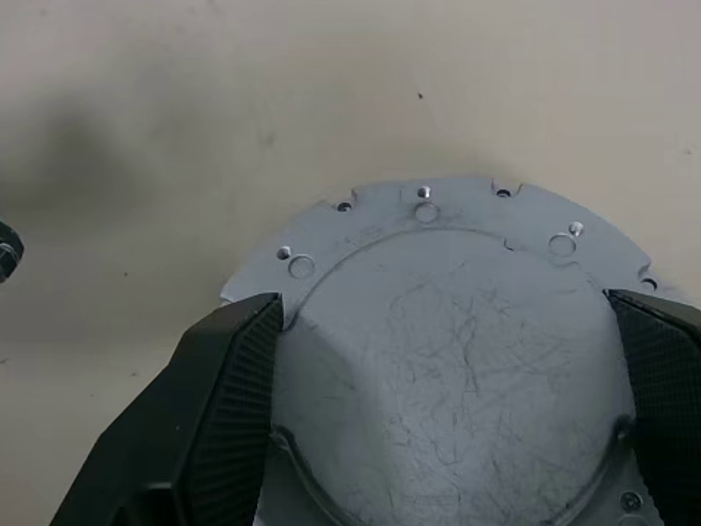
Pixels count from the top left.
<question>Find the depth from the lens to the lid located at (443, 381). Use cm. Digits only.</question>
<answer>8.9</answer>
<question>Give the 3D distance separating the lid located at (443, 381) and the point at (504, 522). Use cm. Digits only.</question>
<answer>2.1</answer>
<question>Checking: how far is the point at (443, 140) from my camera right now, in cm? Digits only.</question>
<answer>16.1</answer>
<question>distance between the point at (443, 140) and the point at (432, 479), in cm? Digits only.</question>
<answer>10.3</answer>
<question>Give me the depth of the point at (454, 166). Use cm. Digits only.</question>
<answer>15.7</answer>
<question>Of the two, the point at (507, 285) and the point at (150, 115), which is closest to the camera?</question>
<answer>point at (507, 285)</answer>
